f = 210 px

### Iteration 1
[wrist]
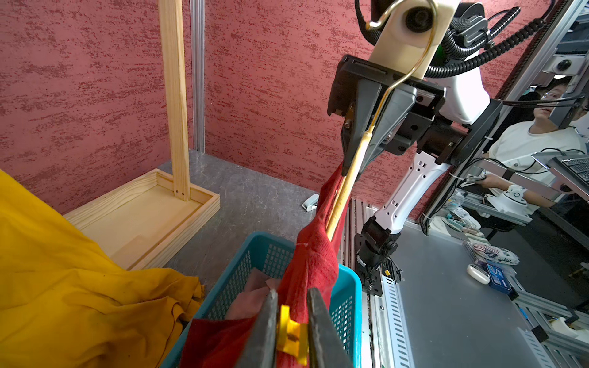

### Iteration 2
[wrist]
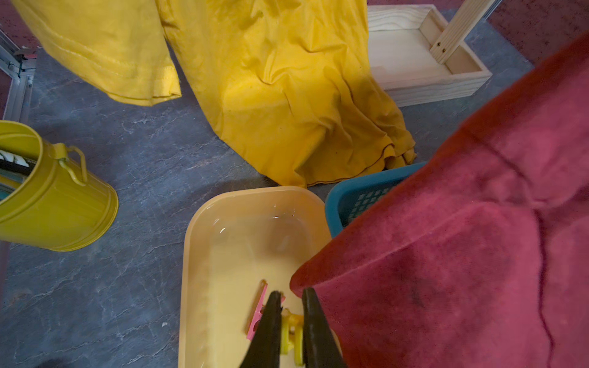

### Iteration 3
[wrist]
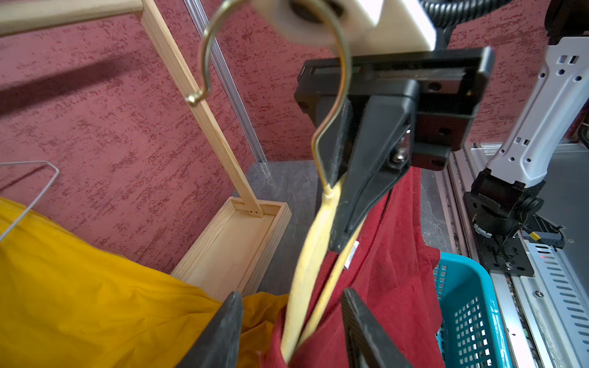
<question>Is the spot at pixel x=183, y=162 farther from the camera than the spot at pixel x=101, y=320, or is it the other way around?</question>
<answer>Given the spot at pixel x=183, y=162 and the spot at pixel x=101, y=320, the farther one from the lens is the spot at pixel x=183, y=162.</answer>
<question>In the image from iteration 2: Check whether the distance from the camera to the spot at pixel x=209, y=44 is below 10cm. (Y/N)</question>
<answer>N</answer>
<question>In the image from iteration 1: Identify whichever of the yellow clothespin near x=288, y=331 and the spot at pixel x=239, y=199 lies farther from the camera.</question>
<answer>Between the spot at pixel x=239, y=199 and the yellow clothespin near x=288, y=331, the one that lies farther from the camera is the spot at pixel x=239, y=199.</answer>
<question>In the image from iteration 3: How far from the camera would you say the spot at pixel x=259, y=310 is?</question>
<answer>From the look of it, the spot at pixel x=259, y=310 is 43.5cm from the camera.</answer>
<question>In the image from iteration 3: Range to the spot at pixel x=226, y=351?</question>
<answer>The camera is separated from the spot at pixel x=226, y=351 by 7.3cm.</answer>
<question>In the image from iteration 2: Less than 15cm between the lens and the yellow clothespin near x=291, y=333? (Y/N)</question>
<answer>Y</answer>
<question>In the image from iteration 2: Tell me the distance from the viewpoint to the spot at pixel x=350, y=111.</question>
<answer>The camera depth at the spot at pixel x=350, y=111 is 34.3cm.</answer>
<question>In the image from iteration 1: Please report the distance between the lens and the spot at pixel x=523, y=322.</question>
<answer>The spot at pixel x=523, y=322 sits 58.0cm from the camera.</answer>
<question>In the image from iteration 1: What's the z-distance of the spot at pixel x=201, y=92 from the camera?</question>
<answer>From where the picture was taken, the spot at pixel x=201, y=92 is about 83.8cm away.</answer>
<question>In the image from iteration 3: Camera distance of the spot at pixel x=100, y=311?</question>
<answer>The camera depth at the spot at pixel x=100, y=311 is 35.4cm.</answer>
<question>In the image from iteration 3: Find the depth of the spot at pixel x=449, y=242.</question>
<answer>The camera's distance to the spot at pixel x=449, y=242 comes out to 46.1cm.</answer>
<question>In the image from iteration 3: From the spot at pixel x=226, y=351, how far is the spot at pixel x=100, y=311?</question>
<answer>The actual distance between the spot at pixel x=226, y=351 and the spot at pixel x=100, y=311 is close to 44.2cm.</answer>
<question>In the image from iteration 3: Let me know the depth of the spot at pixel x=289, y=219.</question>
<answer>From the look of it, the spot at pixel x=289, y=219 is 64.3cm from the camera.</answer>
